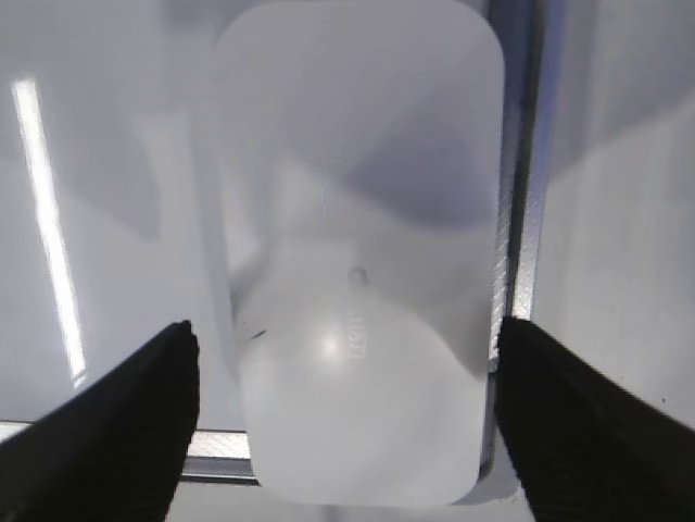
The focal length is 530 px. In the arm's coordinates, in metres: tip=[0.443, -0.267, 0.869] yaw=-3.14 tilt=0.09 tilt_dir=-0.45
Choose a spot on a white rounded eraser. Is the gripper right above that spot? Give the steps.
White rounded eraser: pixel (358, 250)
Going straight down, the gripper lands at: (346, 335)
Gap right in the picture ≈ 0.003 m
Gap up in the picture ≈ 0.022 m
Picture right, in the arm's axes = (cos(yaw), sin(yaw)) = (cos(-3.14), sin(-3.14)) = (-1.000, -0.002)
Picture up, in the arm's axes = (-sin(yaw), cos(yaw)) = (0.002, -1.000)
Move = gap right × picture right + gap up × picture up = 0.003 × (-1.000, -0.002) + 0.022 × (0.002, -1.000) = (-0.003, -0.022) m
Goal = tip + move = (0.443, -0.267) + (-0.003, -0.022) = (0.440, -0.289) m
Distance to move = √((-0.003)² + (-0.022)²) = 0.022 m
Lined up (within 0.02 m)? 0.022 ≥ 0.02, so no
